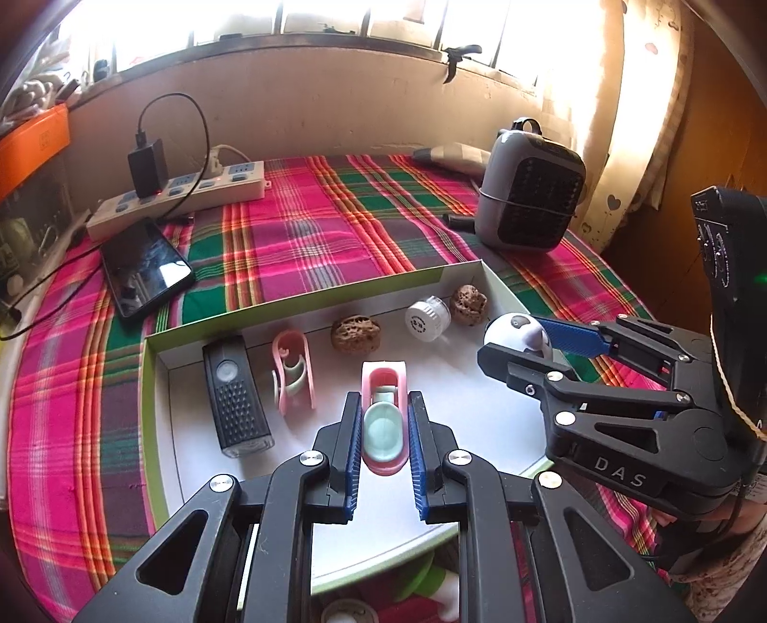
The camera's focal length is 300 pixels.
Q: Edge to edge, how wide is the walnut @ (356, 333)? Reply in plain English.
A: roughly 0.029m
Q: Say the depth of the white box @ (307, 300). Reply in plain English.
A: The depth is 0.170m.
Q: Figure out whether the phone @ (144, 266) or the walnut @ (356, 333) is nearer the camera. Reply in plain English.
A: It's the walnut.
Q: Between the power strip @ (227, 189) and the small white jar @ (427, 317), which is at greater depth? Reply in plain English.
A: The power strip lies farther out.
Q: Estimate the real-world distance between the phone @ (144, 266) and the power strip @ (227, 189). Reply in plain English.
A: Best guess: 0.134m.
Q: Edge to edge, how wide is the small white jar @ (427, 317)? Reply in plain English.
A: roughly 0.030m
